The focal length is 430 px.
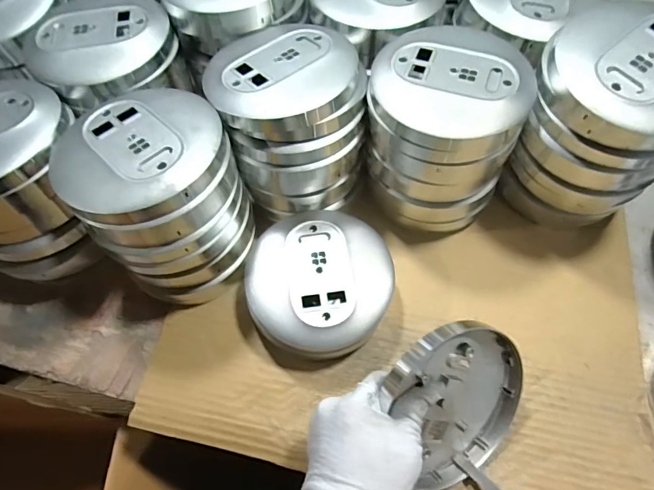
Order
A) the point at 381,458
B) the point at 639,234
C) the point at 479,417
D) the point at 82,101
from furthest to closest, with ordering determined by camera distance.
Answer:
the point at 639,234
the point at 82,101
the point at 479,417
the point at 381,458

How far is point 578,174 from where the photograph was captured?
0.396 m

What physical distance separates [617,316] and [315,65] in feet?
1.206

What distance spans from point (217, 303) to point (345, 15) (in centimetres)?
30.8

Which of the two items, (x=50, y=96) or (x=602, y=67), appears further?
(x=50, y=96)

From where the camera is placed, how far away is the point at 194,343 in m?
0.421

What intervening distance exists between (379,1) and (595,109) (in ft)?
0.710

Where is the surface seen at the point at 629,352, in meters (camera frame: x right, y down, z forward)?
(0.280, 0.100, 0.401)

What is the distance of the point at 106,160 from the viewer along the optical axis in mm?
331

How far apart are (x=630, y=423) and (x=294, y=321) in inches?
11.84

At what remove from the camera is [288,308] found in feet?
1.236

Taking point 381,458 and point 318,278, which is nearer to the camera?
point 381,458

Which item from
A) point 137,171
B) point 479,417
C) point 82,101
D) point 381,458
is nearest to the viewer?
point 381,458

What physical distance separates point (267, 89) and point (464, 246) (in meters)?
0.249

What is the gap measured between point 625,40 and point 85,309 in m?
0.540

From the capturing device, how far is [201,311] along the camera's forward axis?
1.424 feet

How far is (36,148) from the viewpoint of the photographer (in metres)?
0.354

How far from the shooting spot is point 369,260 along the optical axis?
0.401 meters

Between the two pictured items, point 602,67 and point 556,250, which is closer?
point 602,67

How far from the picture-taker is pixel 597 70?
0.328m

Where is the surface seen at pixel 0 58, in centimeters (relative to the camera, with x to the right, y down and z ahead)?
(-34.4, -19.7, 45.6)

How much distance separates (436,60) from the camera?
14.43 inches

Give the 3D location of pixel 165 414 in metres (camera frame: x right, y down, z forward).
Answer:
(-0.146, 0.153, 0.390)
